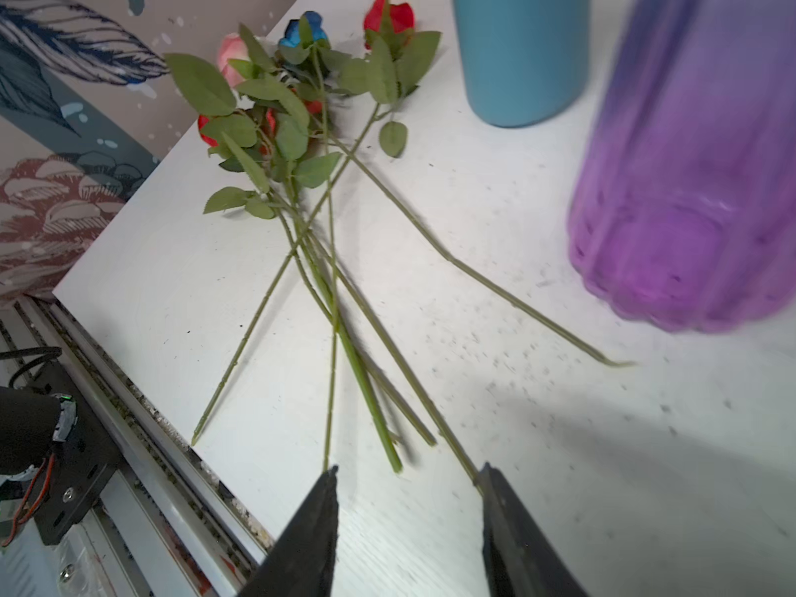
Pick the item nearer the photo's right edge: the pink vase at (732, 181) or the teal cylinder vase at (523, 40)?
The pink vase
If the teal cylinder vase at (523, 40) were pushed straight toward the pink vase at (732, 181), which way would it move from the camera's view, left or right?
Right
Using a camera frame where z increases straight out from the lens, is the z value of the teal cylinder vase at (523, 40) smaller than that of the pink vase at (732, 181)?
No
If the robot must leave behind whichever item appears nearer the top of the photo, which of the pink vase at (732, 181) or the teal cylinder vase at (523, 40) does it take?
The pink vase
If a sonar at the camera pinged, whose echo would come back first, the pink vase at (732, 181) or the teal cylinder vase at (523, 40)?
The pink vase
